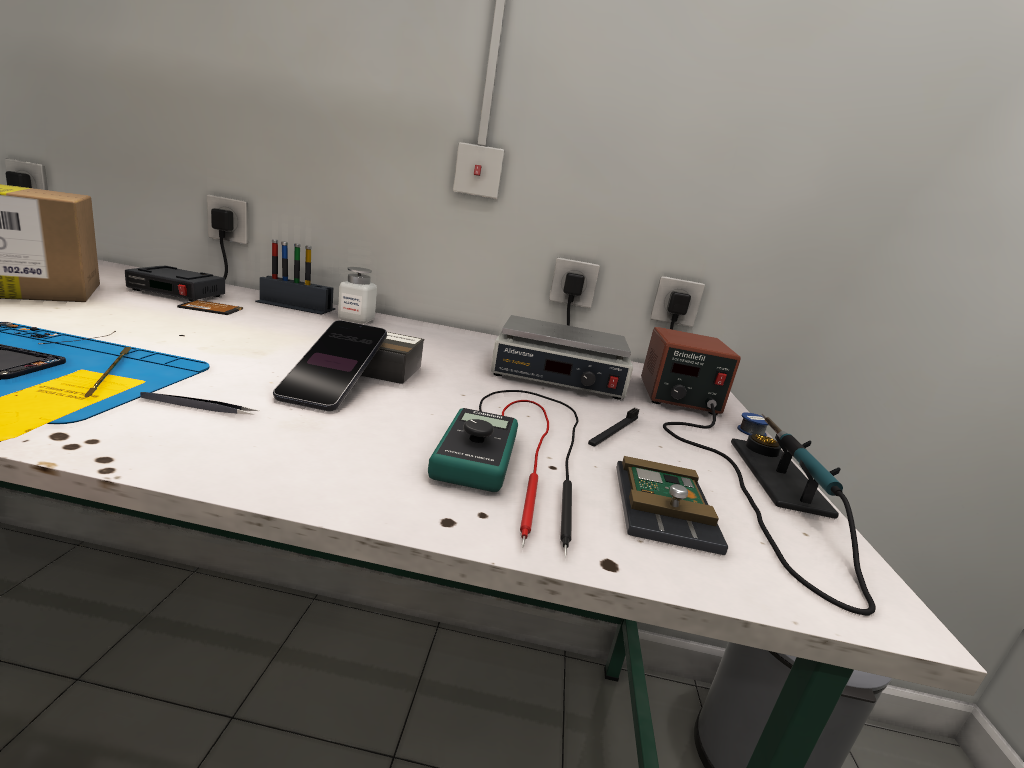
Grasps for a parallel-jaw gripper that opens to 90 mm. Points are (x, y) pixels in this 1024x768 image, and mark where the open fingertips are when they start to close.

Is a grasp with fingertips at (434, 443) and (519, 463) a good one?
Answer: Yes

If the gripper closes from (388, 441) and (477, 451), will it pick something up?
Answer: No

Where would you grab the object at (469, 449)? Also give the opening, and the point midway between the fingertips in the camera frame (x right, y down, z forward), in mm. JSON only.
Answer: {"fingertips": [[434, 443], [520, 460]], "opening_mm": 89, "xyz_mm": [-35, 69, 511]}

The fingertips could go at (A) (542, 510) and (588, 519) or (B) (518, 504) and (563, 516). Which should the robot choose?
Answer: A

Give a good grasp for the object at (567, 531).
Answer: [[548, 512], [582, 518]]

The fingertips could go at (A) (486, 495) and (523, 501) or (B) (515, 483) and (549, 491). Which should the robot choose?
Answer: B

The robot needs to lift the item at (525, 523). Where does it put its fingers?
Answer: [[512, 504], [544, 511]]

